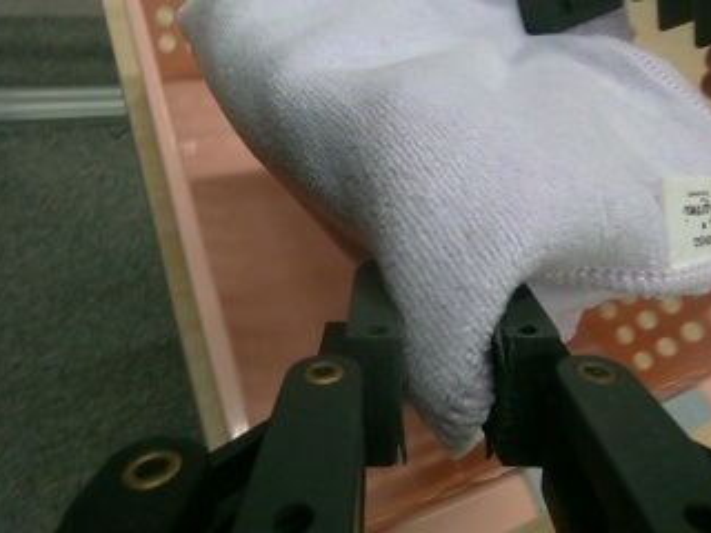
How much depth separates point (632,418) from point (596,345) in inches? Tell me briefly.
Point (596,345) sits 7.3 in further back.
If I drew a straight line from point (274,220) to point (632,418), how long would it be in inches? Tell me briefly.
That's roughly 8.7 in.
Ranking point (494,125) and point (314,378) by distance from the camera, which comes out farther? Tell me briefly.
Point (494,125) is further.
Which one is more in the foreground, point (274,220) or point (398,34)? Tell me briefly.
Point (398,34) sits closer.
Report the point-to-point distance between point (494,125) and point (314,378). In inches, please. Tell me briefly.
Somewhere around 3.3 in.
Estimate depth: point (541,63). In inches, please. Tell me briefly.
Depth: 6.4 in.
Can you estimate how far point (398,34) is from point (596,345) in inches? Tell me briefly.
Approximately 7.3 in.
